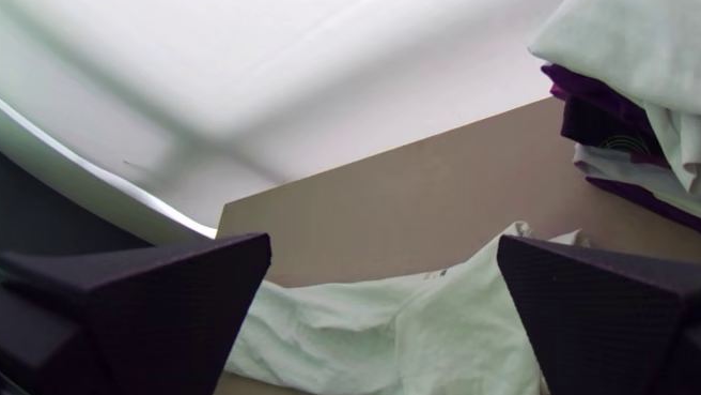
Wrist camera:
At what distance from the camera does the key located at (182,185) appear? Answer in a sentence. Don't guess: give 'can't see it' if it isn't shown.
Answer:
can't see it
Estimate the camera's range to the point at (192,234). Answer in a sentence.
Answer:
The point at (192,234) is at a depth of 134.2cm.
Give the pixel coordinates of any shirt. Don't guess: give 'can't see it' if it isn't shown.
Answer:
(343,334)
